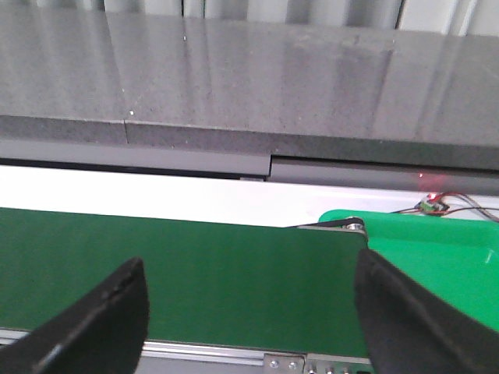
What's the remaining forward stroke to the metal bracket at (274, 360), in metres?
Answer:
~0.148 metres.
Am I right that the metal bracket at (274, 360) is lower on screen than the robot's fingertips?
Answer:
Yes.
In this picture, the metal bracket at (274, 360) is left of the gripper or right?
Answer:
Right.
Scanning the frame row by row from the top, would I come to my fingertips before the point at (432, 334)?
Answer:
Yes.
